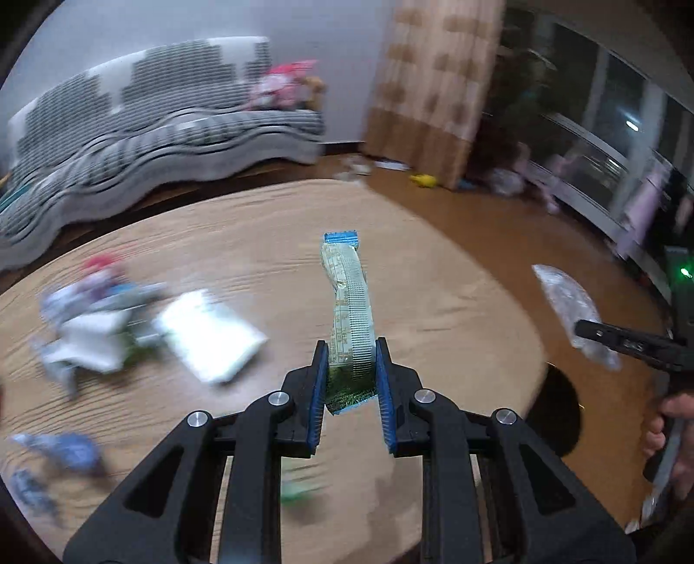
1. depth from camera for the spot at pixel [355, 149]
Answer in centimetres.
roughly 209.9cm
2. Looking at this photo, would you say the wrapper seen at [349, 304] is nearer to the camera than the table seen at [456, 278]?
yes
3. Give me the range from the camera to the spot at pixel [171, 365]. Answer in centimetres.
roughly 19.9cm
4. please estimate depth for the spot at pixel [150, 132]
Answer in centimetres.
roughly 69.5cm
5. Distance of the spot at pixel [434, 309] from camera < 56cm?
yes
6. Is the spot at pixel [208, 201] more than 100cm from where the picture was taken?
no
